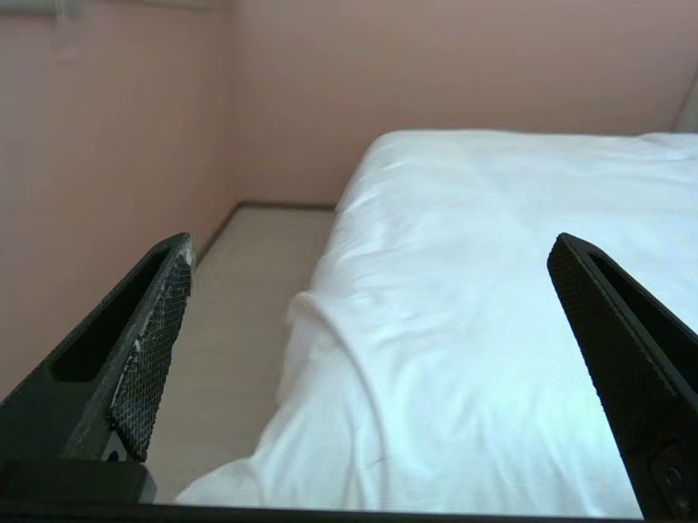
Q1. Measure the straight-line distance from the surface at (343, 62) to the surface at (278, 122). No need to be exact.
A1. 0.5 meters

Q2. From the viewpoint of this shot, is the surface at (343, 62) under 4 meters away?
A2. yes

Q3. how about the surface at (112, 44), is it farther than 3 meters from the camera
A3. no

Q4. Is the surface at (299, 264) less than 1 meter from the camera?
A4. no

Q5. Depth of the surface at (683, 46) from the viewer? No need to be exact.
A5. 2.4 meters

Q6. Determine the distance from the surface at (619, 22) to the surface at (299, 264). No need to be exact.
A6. 1.9 meters

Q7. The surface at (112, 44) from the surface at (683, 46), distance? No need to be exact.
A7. 2.6 meters

